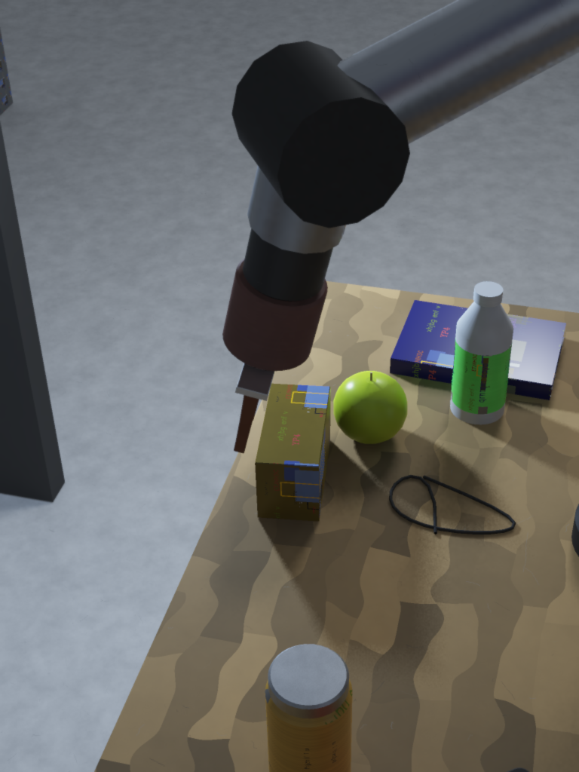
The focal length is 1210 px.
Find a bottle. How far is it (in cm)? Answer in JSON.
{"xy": [482, 358], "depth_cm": 128.6}
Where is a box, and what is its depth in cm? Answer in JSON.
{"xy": [293, 452], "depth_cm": 119.6}
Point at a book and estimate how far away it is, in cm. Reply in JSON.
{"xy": [436, 341], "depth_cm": 143.1}
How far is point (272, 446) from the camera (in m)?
1.204
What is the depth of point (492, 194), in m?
3.685
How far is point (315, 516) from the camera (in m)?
1.220
